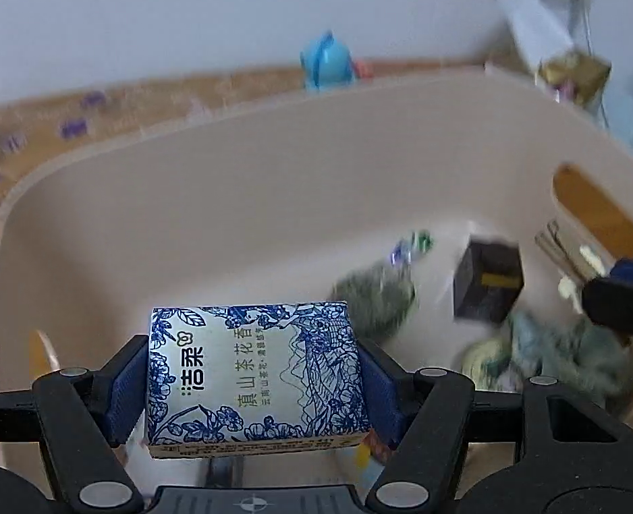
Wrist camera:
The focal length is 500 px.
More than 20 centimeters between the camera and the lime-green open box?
No lime-green open box in view, so I can't say.
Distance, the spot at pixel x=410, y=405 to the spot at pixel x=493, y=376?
15.7 centimeters
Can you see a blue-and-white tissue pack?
yes
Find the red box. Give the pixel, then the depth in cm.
I don't see the red box anywhere in the frame.
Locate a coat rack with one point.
I can't tell, because I don't see any coat rack.
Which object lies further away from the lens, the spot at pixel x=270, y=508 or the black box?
the black box
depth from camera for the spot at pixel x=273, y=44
51.0 centimeters
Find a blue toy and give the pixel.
x=326, y=59
